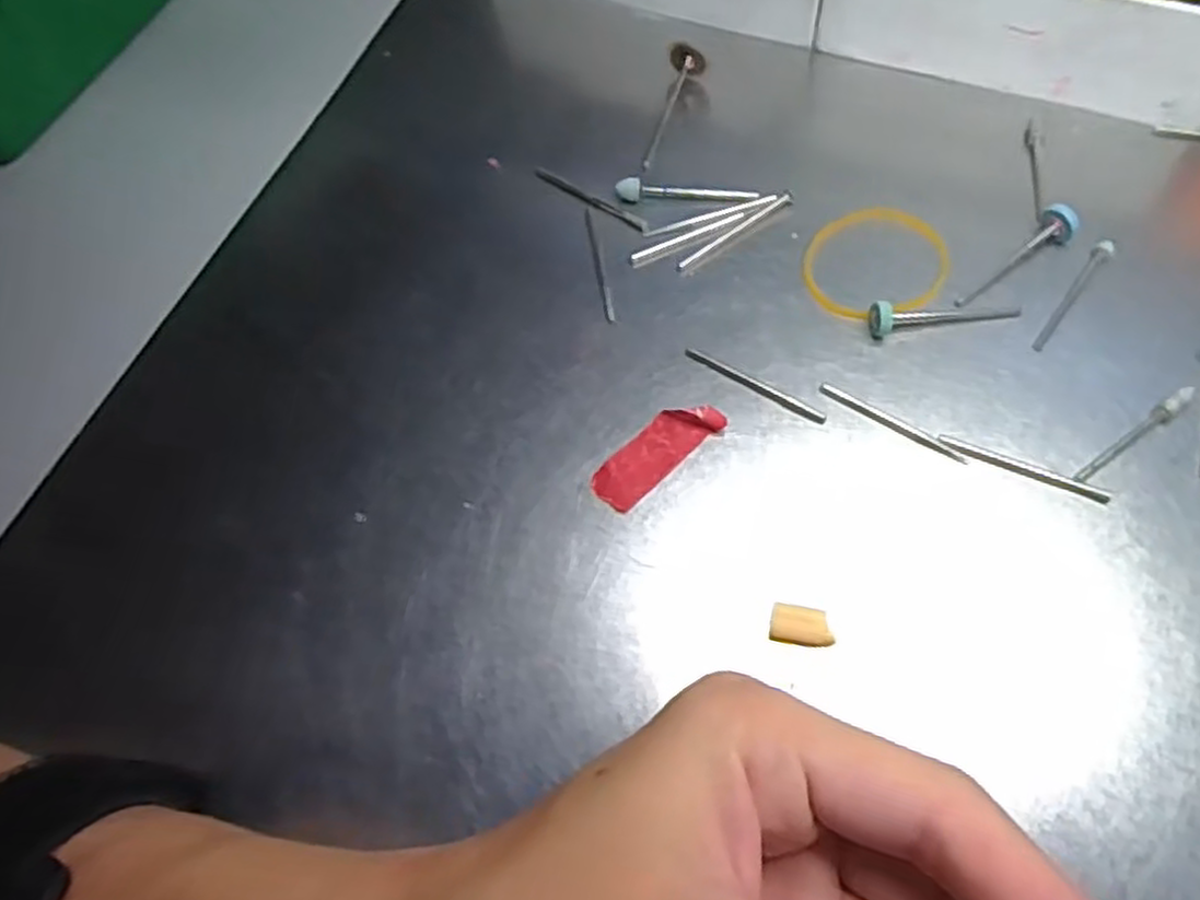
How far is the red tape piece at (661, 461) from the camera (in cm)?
21.7
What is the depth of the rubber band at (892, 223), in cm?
24.2
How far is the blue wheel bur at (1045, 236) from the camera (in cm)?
23.7
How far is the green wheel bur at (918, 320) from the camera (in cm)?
23.1
